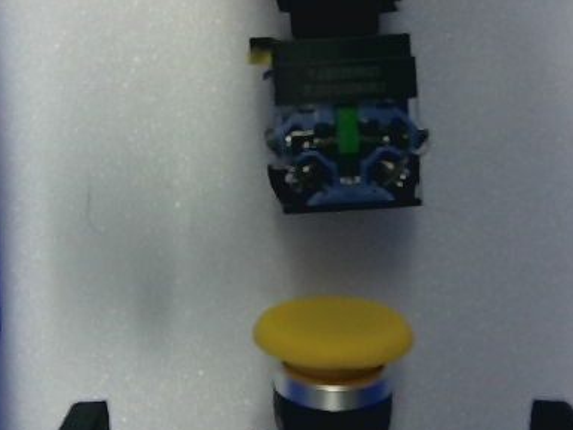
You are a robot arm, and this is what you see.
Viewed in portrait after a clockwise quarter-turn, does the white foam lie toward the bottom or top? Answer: Top
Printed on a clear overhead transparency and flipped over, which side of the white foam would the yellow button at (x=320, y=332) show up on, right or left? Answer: Left
